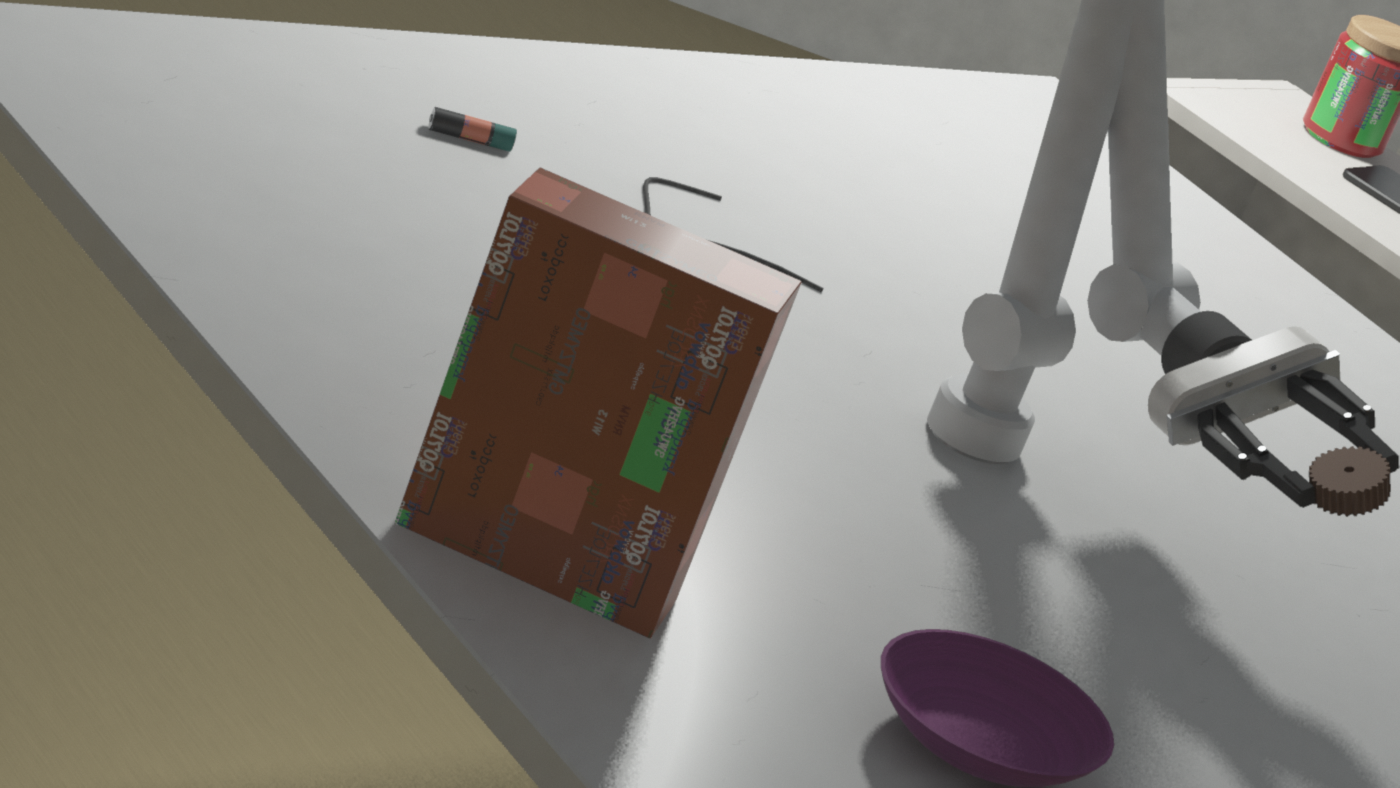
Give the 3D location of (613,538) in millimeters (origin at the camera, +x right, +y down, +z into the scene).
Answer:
(-51, 85, 2065)

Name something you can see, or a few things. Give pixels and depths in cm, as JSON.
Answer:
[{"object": "battery", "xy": [472, 129], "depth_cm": 265.0}, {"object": "bowl", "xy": [994, 709], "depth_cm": 213.9}]

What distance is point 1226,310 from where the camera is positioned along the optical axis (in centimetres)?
289.3

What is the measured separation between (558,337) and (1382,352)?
111.3 centimetres

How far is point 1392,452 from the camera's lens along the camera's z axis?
227.0 centimetres

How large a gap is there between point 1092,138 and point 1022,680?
430 millimetres

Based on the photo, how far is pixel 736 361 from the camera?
2.005m

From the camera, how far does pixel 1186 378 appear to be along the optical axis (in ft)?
7.694

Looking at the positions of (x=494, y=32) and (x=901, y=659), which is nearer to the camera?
(x=901, y=659)

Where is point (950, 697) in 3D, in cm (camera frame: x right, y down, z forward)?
(15.2, 18.5, 213.3)

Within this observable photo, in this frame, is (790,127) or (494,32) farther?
(494,32)

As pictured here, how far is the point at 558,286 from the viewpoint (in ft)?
6.621

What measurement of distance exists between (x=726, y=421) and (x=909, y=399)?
1.690 feet

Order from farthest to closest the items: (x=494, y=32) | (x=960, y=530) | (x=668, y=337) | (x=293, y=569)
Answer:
(x=494, y=32), (x=293, y=569), (x=960, y=530), (x=668, y=337)

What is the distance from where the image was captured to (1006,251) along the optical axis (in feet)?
9.320

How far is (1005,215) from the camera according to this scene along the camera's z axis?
2913mm

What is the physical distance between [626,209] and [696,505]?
177 millimetres

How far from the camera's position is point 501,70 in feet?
9.231
